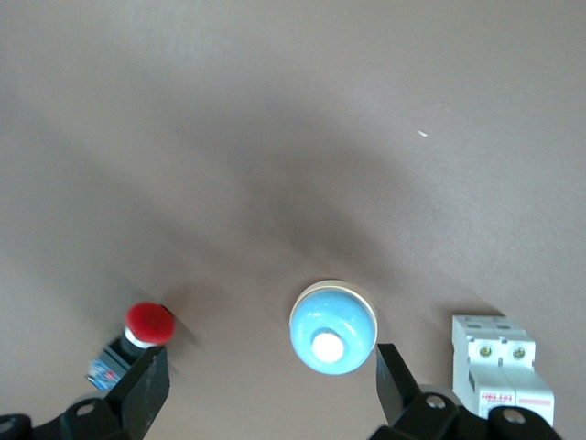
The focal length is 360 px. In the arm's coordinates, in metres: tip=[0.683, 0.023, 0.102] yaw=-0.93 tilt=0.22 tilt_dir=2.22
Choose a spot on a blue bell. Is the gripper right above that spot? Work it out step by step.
Blue bell: at (333, 327)
Spot straight below the gripper: (306, 291)
Offset right in the picture ≈ 0.021 m
Offset up in the picture ≈ -0.015 m
Picture right, in the arm's axes = (cos(yaw), sin(yaw)) = (cos(-0.93), sin(-0.93)) = (0.598, -0.802)
Picture up, in the arm's axes = (-sin(yaw), cos(yaw)) = (0.802, 0.598)
Move = offset right * picture right + offset up * picture up = 0.021 * (0.598, -0.802) + (-0.015) * (0.802, 0.598) = (0.001, -0.026) m
Target = tip + move = (0.683, 0.023) + (0.001, -0.026) = (0.684, -0.003) m
Distance to move = sqrt(0.001^2 + (-0.026)^2) = 0.026 m
Lined up (within 0.02 m)? 0.026 >= 0.02, so no
